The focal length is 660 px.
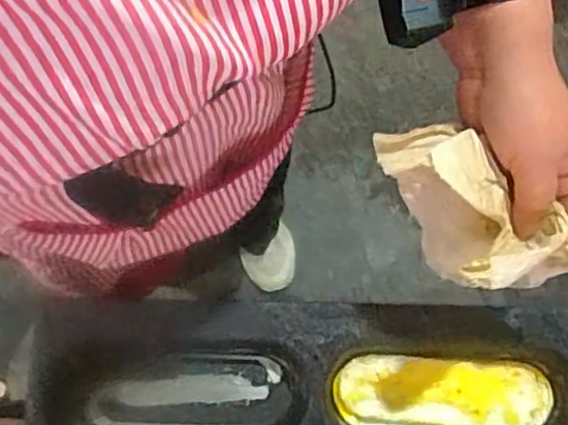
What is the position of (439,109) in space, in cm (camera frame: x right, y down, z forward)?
(30.8, -20.3, 130.9)

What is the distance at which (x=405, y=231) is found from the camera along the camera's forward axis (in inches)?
51.99

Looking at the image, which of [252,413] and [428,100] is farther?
[428,100]

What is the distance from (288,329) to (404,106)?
3.063 ft

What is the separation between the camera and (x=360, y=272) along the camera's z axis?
4.197ft

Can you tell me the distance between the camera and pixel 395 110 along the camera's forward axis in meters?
1.337

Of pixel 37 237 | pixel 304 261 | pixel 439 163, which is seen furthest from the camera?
pixel 304 261

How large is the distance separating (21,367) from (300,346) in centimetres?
65.2

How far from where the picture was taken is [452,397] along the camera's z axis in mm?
491

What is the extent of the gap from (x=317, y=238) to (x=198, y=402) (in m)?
0.809

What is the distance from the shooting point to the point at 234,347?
51.5 cm

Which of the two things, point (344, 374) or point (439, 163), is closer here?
point (439, 163)

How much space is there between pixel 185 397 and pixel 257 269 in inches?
28.97

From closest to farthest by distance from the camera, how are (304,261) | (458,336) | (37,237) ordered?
(37,237) → (458,336) → (304,261)

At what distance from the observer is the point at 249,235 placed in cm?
124.0

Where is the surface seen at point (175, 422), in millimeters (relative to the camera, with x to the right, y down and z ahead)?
(-81, 157, 499)

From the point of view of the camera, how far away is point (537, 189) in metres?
0.374

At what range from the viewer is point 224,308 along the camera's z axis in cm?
52.6

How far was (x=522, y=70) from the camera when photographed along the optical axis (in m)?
0.364

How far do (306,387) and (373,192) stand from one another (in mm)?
917

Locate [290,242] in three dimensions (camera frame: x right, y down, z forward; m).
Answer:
(0.013, 0.058, 1.257)

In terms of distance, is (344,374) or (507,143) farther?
(344,374)

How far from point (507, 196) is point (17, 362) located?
0.824 metres
